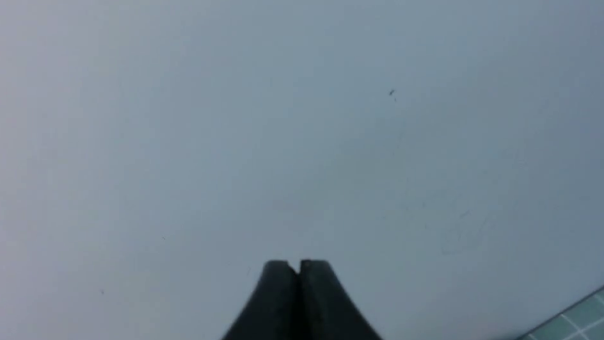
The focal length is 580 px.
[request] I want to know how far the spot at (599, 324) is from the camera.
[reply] 673 millimetres.
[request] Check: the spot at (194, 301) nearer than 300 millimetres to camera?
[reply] No.
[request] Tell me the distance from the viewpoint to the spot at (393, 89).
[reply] 415 millimetres.
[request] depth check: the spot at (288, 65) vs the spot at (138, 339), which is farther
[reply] The spot at (138, 339).
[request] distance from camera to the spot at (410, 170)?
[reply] 466 millimetres.
